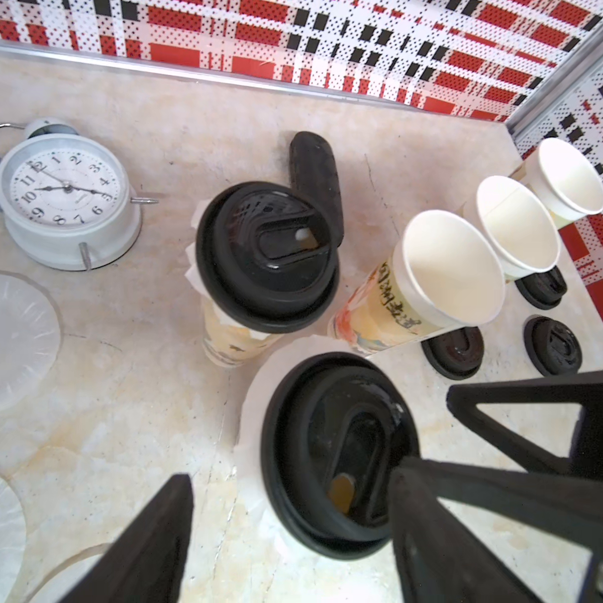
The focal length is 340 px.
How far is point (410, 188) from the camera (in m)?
0.523
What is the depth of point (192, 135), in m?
0.430
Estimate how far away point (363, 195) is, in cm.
48.7
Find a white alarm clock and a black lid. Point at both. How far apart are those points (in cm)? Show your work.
White alarm clock: pixel (59, 187), depth ~ 30.8 cm
Black lid: pixel (266, 252), depth ~ 18.8 cm
Gap across the image ~ 20.9 cm
Depth gap = 30.8 - 18.8 = 12.0 cm
Total distance = sqrt(gap across the image**2 + depth gap**2) = sqrt(20.9**2 + 12.0**2) = 24.1 cm
